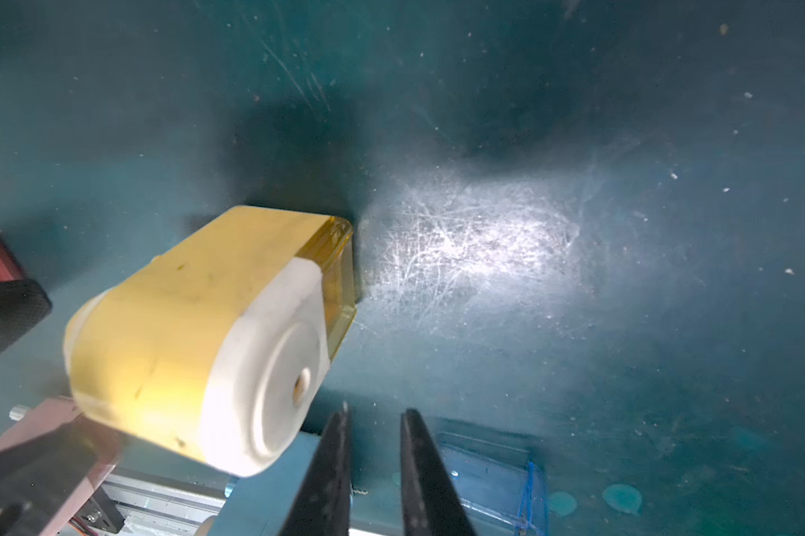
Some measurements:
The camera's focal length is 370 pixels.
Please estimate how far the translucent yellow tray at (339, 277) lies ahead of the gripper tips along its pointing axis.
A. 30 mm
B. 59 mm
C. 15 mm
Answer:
B.
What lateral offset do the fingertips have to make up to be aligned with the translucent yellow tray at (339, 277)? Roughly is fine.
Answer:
left by 9 mm
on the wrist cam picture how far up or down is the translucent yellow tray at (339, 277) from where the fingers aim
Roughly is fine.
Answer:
up by 7 mm
